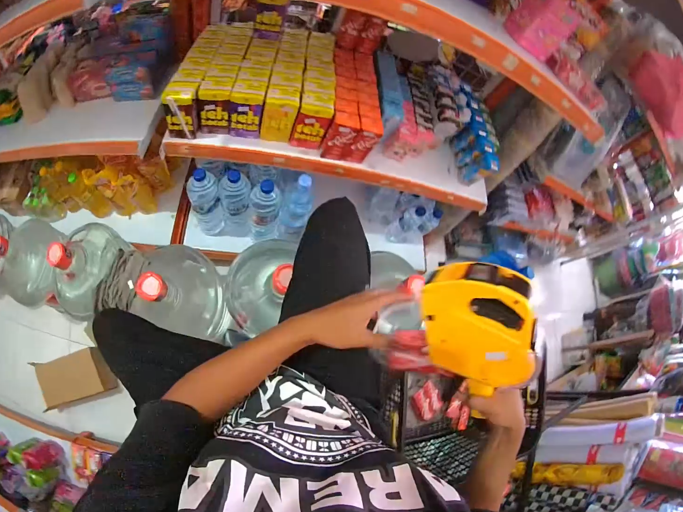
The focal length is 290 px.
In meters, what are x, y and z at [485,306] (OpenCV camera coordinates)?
(0.142, 0.049, 0.255)

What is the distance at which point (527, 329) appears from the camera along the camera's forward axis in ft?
0.749

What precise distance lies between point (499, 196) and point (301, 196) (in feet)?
2.383

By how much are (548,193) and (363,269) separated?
108.1cm

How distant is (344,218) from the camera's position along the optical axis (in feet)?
1.762

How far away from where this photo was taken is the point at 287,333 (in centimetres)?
33.8

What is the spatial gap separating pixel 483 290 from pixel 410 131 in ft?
1.643

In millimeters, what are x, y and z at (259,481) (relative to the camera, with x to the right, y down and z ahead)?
(-64, 181, 172)

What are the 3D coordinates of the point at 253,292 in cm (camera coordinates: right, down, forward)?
(-22.1, 9.3, 69.8)

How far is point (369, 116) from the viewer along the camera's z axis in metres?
0.545

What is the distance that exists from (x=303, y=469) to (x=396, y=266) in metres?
0.718

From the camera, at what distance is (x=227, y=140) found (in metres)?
0.588

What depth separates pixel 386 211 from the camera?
101.2cm

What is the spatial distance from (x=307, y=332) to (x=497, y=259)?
1117 millimetres

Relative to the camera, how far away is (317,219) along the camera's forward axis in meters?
0.533

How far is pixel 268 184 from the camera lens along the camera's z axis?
64.3 cm

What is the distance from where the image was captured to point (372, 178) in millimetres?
663

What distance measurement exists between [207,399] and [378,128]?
554 millimetres
